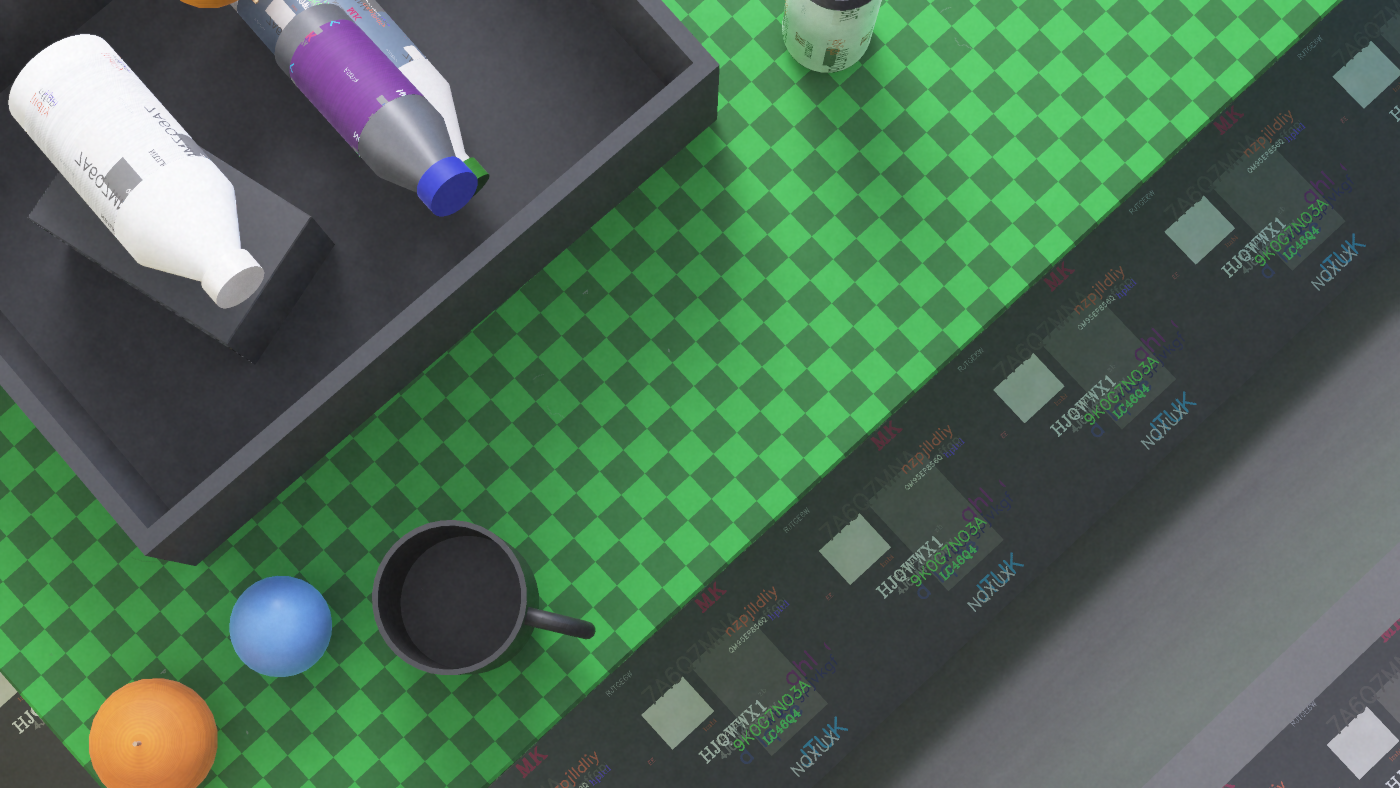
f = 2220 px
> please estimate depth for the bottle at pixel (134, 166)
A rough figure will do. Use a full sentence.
The camera depth at the bottle at pixel (134, 166) is 1.1 m.
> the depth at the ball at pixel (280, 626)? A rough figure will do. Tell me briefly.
The depth of the ball at pixel (280, 626) is 1.2 m.
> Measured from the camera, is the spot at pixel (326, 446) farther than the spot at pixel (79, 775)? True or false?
false
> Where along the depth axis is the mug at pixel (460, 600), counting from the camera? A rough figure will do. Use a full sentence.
The distance between the camera and the mug at pixel (460, 600) comes out to 1.3 m.
